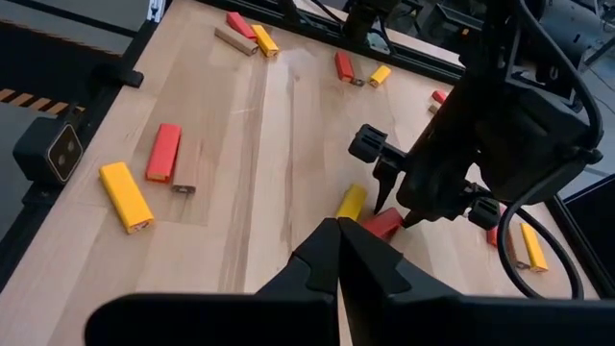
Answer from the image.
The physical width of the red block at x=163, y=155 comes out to one inch.
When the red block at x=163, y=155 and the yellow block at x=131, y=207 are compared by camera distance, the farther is the red block.
